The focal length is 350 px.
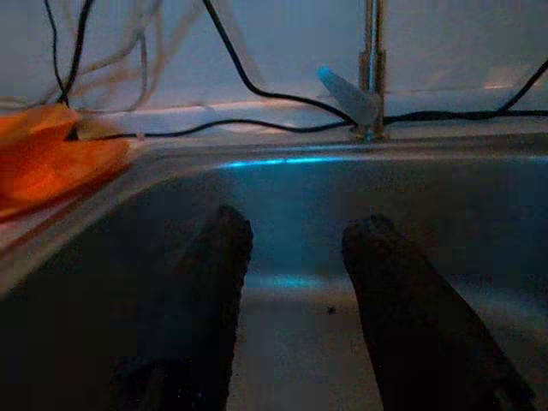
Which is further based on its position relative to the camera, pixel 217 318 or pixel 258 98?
pixel 258 98

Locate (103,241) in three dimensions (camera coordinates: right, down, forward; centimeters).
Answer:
(-14.0, 3.4, 27.8)

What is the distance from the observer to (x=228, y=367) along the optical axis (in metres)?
0.067

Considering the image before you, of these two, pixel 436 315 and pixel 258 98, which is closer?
pixel 436 315

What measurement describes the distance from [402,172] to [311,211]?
0.096 meters

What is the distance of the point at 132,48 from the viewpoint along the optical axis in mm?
407

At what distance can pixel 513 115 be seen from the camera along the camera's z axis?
0.363 m

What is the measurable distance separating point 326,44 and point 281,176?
15.2cm

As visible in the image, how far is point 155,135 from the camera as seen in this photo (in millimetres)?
441

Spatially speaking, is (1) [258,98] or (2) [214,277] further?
(1) [258,98]

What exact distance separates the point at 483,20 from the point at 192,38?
12.21 inches

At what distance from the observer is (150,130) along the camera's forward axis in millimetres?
444

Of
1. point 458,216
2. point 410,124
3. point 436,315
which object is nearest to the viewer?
point 436,315

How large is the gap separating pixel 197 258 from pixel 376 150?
0.295m

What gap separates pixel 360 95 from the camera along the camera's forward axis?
32.1 centimetres

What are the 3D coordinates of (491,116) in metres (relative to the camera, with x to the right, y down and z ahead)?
(0.236, -0.089, 0.367)

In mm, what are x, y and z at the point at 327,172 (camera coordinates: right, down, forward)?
(53, -27, 338)

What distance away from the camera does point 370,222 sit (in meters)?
0.094

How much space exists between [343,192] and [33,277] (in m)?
0.263

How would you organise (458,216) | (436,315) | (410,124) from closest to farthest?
(436,315)
(458,216)
(410,124)

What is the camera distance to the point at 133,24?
39.1cm

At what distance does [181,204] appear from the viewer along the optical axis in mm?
343

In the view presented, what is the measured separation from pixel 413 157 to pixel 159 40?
314 mm
